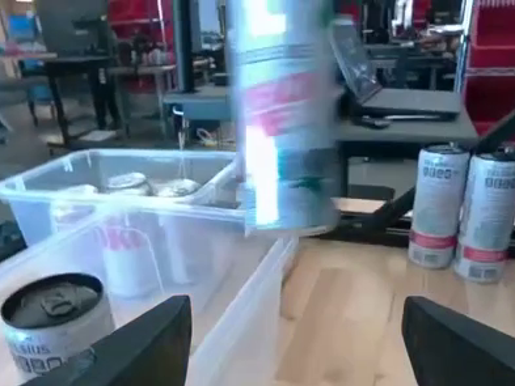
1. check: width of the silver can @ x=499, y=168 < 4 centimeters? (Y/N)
N.
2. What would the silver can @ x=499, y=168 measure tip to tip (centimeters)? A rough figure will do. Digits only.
16
